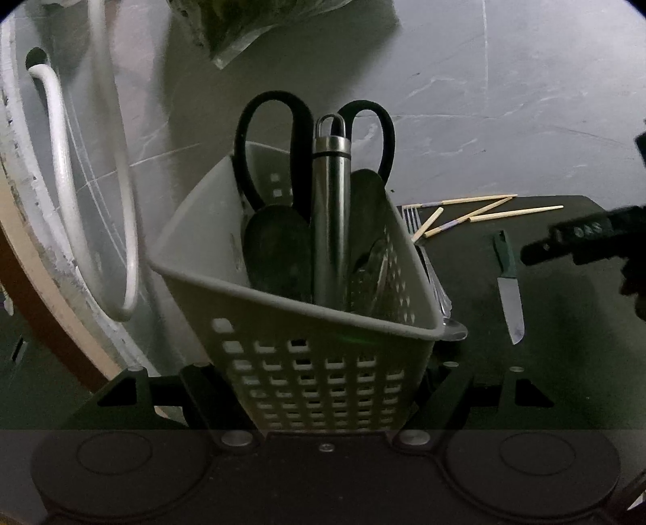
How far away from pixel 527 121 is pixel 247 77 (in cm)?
42.8

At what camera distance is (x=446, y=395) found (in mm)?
74

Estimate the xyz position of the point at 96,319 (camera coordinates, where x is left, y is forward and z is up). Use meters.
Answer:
(0.349, 0.357, -0.065)

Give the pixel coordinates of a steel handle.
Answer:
(331, 218)

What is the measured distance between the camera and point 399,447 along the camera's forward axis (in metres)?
0.054

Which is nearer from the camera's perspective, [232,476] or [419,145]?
[232,476]

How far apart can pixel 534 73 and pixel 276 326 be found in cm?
53.1

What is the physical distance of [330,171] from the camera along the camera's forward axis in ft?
0.401

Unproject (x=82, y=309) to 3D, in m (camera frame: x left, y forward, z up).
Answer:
(0.353, 0.330, -0.049)

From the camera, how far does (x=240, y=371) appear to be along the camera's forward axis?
0.295 feet

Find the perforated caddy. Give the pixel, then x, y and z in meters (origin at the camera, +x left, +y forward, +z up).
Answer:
(307, 323), at (0.005, 0.078, -0.012)

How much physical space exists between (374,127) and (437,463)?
0.394 meters

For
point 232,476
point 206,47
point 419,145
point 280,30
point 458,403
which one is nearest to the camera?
point 232,476

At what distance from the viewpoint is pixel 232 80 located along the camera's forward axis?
300mm

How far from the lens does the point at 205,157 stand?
356 millimetres

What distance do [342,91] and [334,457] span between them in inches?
15.18

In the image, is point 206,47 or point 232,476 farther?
point 206,47

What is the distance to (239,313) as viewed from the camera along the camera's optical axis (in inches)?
3.01

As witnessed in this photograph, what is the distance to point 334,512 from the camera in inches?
1.56
